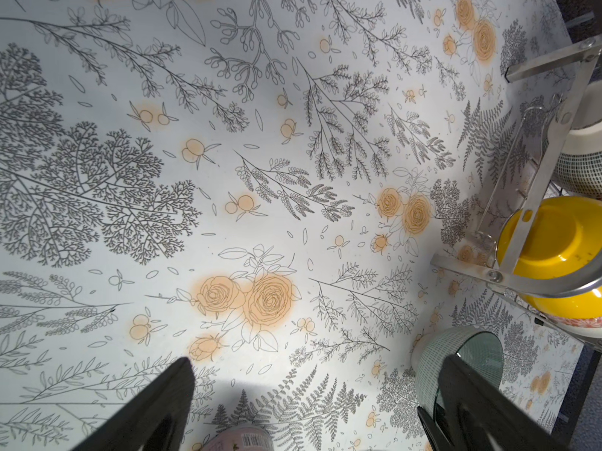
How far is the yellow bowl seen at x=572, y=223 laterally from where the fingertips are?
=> 21.7 centimetres to the right
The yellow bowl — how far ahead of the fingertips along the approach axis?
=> 12.8 centimetres
